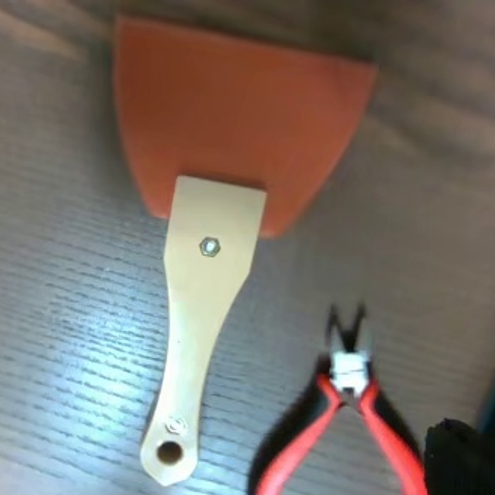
[request] Relative to the fingertips, is the cream handle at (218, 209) or the orange blade nearer?
[reply] I'd say the cream handle.
